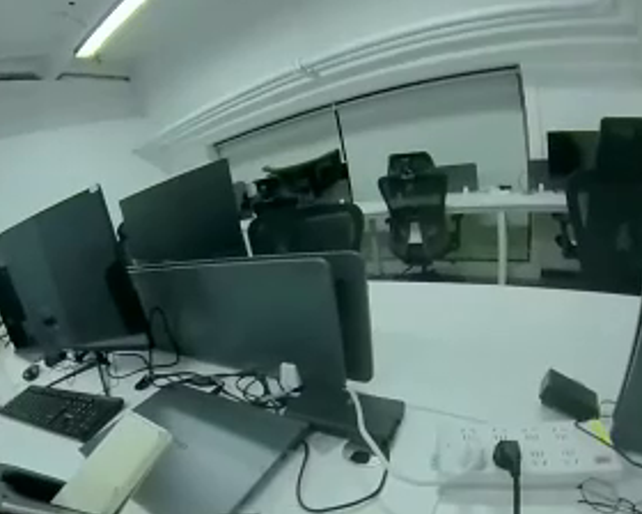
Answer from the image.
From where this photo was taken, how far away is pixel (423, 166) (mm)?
2634 mm.
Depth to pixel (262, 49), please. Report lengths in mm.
3545 mm.
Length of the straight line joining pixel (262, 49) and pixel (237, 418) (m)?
3.923 m.
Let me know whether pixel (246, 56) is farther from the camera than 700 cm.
No.
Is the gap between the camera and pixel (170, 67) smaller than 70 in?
No.
